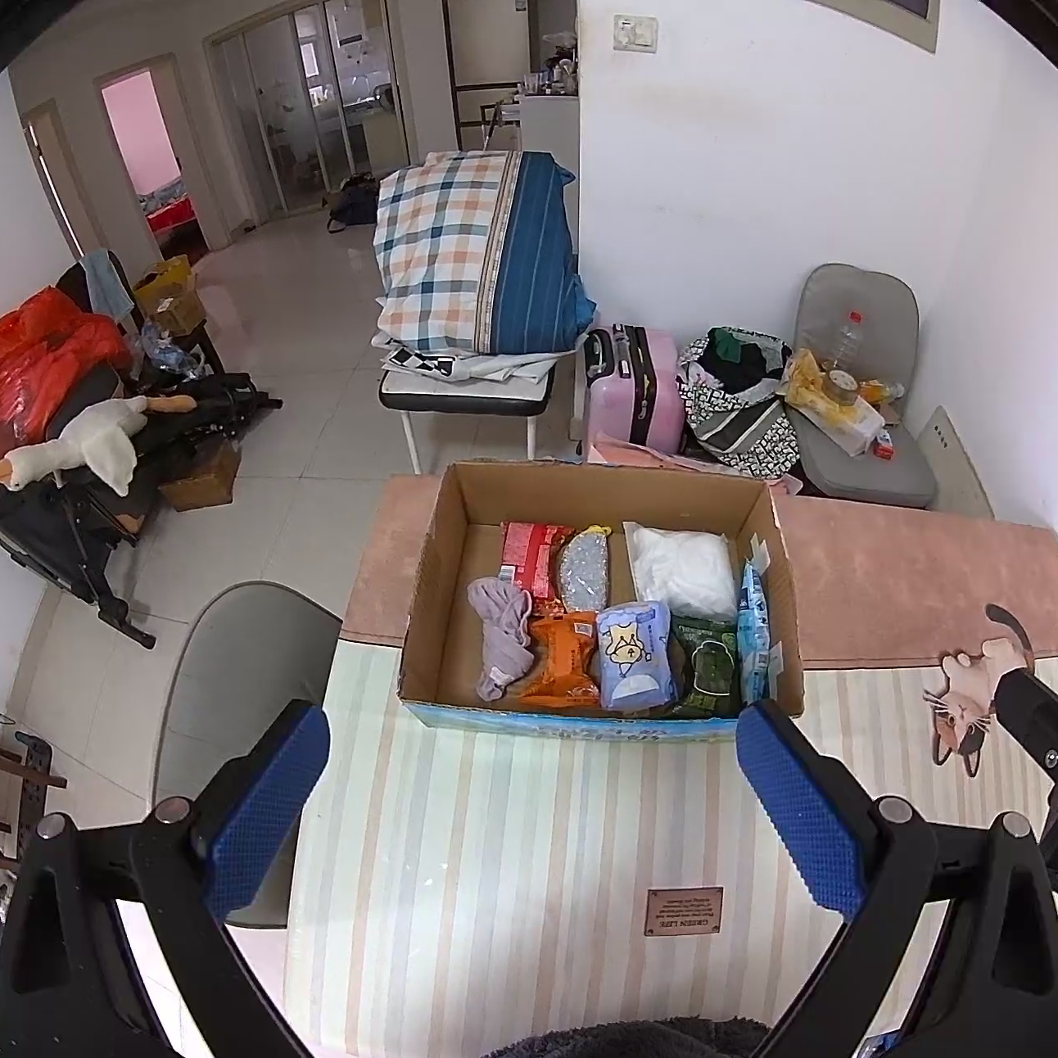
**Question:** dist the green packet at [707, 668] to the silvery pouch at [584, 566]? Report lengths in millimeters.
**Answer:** ~167 mm

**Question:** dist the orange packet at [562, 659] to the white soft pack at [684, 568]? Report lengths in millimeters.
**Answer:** ~153 mm

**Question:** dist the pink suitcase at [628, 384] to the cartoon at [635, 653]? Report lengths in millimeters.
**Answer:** ~794 mm

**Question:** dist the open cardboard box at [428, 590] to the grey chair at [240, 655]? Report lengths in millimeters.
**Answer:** ~213 mm

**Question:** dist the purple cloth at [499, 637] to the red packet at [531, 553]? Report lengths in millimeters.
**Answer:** ~104 mm

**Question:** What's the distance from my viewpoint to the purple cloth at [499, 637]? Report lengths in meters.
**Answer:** Looks like 0.469 m.

